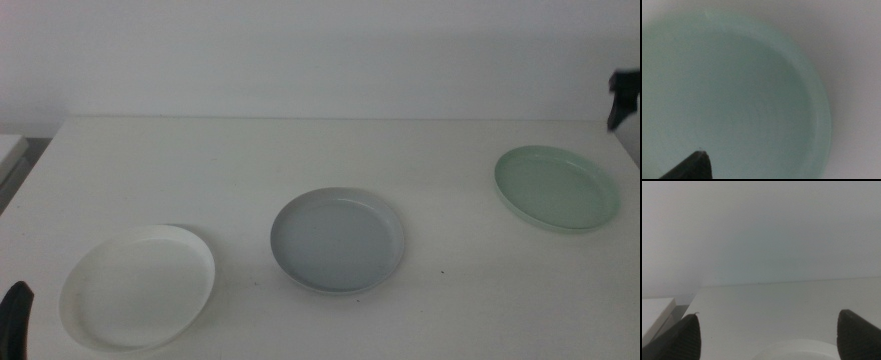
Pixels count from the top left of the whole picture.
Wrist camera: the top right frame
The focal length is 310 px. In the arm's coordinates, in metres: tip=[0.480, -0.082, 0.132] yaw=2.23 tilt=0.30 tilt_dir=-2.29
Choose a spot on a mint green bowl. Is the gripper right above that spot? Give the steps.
Mint green bowl: pixel (706, 108)
Where the gripper would land: (807, 122)
Offset right in the picture ≈ -0.083 m
Offset up in the picture ≈ 0.011 m
Picture right, in the arm's axes = (cos(yaw), sin(yaw)) = (cos(2.23), sin(2.23)) = (-0.612, 0.790)
Picture up, in the arm's axes = (-sin(yaw), cos(yaw)) = (-0.790, -0.612)
Move = offset right × picture right + offset up × picture up = -0.083 × (-0.612, 0.790) + 0.011 × (-0.790, -0.612) = (0.042, -0.072) m
Target = tip + move = (0.480, -0.082) + (0.042, -0.072) = (0.522, -0.154) m
Length of the move = √(0.042² + (-0.072)²) = 0.083 m
Lined up (within 0.02 m)? 0.083 ≥ 0.02, so no
